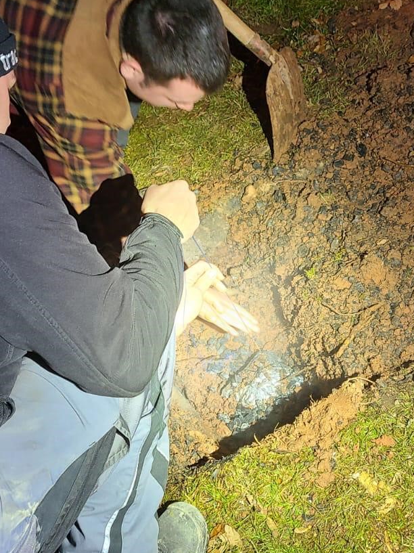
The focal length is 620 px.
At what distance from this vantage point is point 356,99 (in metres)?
3.81

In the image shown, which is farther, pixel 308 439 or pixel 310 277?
pixel 310 277

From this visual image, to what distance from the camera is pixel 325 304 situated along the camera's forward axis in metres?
3.24

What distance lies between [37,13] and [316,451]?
88.6 inches

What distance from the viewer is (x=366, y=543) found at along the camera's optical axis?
8.21 feet

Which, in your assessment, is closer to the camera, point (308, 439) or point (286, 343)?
point (308, 439)

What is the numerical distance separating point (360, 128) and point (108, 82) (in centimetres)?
162

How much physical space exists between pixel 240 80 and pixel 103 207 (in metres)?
1.46

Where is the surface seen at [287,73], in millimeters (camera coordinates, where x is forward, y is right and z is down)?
(3818, 497, -1268)

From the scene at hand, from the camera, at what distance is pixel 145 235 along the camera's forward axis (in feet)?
6.76

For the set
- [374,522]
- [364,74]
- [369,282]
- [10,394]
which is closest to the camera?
[10,394]

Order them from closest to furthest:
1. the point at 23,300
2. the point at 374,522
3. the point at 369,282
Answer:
1. the point at 23,300
2. the point at 374,522
3. the point at 369,282

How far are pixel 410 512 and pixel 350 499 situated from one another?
0.23m

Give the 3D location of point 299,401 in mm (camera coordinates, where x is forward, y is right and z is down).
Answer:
(3261, 472, 630)

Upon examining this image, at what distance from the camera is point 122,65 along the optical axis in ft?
9.15

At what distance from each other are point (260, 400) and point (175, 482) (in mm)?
725

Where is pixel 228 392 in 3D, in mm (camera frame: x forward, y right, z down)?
(3490, 119, 631)

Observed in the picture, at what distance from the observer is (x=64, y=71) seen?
2.72 metres

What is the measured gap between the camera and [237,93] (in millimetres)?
4259

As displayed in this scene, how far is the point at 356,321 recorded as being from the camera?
3136 mm

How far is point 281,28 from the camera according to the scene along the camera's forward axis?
172 inches

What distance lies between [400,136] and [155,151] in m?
1.63

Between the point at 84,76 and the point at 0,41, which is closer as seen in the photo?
the point at 0,41
